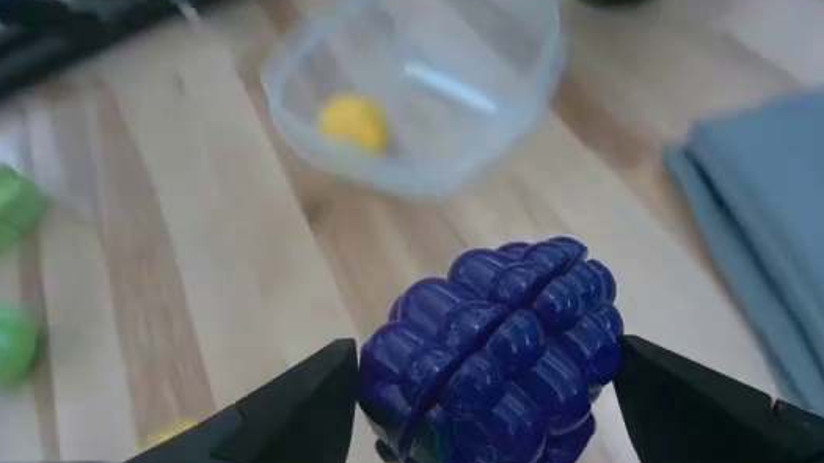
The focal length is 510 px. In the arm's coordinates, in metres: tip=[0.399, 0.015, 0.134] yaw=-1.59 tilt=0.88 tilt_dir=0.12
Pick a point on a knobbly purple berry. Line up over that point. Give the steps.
Knobbly purple berry: pixel (493, 372)
Spot straight below the gripper: (488, 355)
Error right in the image: about 0.001 m
Error up in the image: about -0.008 m
Image right, in the arm's axes = (cos(yaw), sin(yaw)) = (cos(-1.59), sin(-1.59)) = (-0.019, -1.000)
Image up, in the arm's axes = (-sin(yaw), cos(yaw)) = (1.000, -0.019)
Move = error right * image right + error up * image up = 0.001 * (-0.019, -1.000) + (-0.008) * (1.000, -0.019) = (-0.008, -0.001) m
Goal = tip + move = (0.399, 0.015) + (-0.008, -0.001) = (0.391, 0.014) m
Length of the move = sqrt((-0.008)^2 + (-0.001)^2) = 0.008 m
Already lined up (within 0.02 m)? 0.008 < 0.02, so yes
